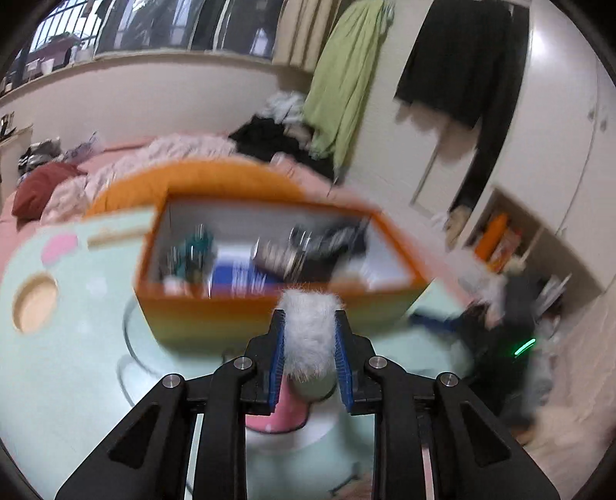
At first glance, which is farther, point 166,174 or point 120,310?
point 166,174

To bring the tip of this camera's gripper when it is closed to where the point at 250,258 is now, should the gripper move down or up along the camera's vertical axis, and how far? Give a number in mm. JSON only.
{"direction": "up", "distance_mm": 35}

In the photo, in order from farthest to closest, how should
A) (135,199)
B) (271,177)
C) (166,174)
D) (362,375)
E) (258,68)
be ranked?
(258,68), (271,177), (166,174), (135,199), (362,375)

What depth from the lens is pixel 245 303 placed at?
0.16 metres

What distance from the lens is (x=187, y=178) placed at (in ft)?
1.04

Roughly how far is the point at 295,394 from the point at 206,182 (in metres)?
0.31

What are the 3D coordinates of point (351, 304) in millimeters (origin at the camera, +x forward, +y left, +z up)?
(198, -38, -40)

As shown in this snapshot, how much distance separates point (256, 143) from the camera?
1.12m

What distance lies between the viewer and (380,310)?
0.748 ft

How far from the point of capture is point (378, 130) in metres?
1.04

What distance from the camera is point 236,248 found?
10.58 inches

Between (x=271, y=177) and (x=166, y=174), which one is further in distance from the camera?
(x=271, y=177)

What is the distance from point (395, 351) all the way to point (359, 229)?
160mm

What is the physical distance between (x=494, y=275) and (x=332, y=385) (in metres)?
0.91

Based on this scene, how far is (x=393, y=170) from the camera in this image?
1047mm

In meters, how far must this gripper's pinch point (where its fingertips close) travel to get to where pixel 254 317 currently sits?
0.06

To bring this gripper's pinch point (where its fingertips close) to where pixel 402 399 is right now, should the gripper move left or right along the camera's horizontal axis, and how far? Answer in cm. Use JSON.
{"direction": "right", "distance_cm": 2.9}

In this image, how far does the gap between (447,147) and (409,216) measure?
0.37 meters

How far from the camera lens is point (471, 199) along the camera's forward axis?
0.80 meters

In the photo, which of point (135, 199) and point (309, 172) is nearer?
point (135, 199)

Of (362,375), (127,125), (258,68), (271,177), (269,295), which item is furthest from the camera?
(258,68)

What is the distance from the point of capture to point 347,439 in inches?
5.91

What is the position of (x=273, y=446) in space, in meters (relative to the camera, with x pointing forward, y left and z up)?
(0.134, 0.025, -0.140)

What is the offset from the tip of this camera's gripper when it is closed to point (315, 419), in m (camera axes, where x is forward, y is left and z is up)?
(0.029, -0.007, -0.095)

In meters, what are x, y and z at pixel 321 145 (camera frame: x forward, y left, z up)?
(1.236, -0.080, 0.638)

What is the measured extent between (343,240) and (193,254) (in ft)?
0.57

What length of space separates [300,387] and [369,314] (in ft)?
0.32
